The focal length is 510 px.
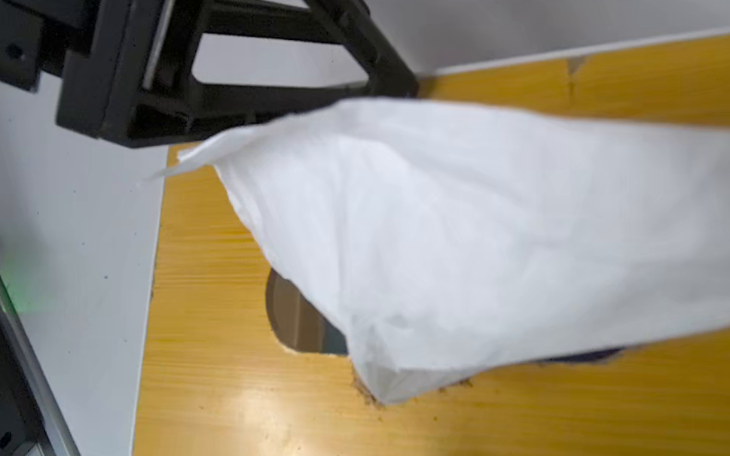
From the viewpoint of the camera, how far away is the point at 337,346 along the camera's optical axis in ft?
0.505

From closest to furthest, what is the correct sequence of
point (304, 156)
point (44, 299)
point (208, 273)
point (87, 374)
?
point (304, 156) → point (208, 273) → point (87, 374) → point (44, 299)

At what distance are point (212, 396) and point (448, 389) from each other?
7.9cm

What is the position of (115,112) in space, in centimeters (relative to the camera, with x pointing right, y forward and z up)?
(-5.4, 11.8, 2.3)

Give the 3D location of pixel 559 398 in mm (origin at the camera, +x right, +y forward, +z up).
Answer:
(51, 125, -41)

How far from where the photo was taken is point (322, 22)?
0.432 ft

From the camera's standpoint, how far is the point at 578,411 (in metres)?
0.122

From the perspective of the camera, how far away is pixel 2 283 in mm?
364

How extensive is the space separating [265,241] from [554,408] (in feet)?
0.271

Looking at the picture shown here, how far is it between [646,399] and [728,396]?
18 millimetres

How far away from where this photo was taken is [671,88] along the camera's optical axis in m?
0.133

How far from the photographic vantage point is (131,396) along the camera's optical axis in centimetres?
30.0

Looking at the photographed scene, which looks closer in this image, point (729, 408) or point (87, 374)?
point (729, 408)

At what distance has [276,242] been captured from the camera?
0.116 m

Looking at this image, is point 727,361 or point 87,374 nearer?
point 727,361

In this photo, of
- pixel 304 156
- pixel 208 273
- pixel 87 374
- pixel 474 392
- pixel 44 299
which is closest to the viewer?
pixel 304 156

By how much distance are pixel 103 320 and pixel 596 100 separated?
11.86 inches

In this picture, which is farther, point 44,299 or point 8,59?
point 44,299

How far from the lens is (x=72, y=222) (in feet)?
1.150

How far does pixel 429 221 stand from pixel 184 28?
0.243 feet

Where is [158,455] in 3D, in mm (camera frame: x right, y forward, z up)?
(-68, 168, -71)

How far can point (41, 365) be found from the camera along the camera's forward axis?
33.3 cm

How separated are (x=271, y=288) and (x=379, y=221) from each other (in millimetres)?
84
